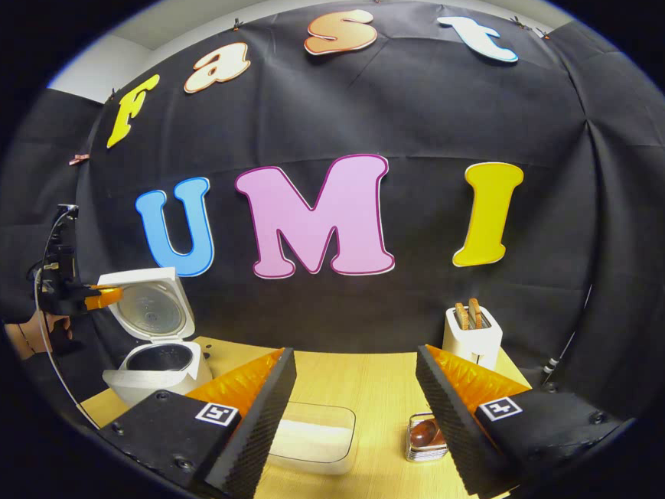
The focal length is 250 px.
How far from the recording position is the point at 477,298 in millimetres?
580

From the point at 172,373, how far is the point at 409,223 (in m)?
0.626

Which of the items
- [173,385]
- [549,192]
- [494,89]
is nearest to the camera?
[173,385]

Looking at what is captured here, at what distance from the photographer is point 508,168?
0.442 meters

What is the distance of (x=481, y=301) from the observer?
579mm

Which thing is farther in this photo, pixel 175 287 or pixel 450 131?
pixel 175 287

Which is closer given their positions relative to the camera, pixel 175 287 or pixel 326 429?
pixel 326 429

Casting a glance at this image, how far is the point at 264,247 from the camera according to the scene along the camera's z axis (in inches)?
23.09

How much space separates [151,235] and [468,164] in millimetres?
905

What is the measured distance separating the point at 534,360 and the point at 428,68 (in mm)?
1035

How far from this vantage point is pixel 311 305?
2.128 feet

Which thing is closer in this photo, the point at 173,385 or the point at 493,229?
the point at 173,385

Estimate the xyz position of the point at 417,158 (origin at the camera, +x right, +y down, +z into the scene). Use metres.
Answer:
(0.185, -0.229, 0.480)

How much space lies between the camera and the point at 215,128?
0.512 meters

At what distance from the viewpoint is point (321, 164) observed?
51.1 cm

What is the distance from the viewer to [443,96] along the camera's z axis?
1.388 ft

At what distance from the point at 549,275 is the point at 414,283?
408mm

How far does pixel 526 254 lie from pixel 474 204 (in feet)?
0.749

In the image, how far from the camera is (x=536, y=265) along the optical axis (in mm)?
489

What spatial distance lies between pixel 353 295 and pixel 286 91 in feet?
2.008

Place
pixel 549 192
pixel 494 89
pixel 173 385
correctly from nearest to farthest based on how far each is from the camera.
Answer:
pixel 173 385 → pixel 494 89 → pixel 549 192

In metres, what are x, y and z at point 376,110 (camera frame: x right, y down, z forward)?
(0.094, -0.357, 0.463)

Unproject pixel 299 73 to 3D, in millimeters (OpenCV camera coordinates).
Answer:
(-91, -500, 456)
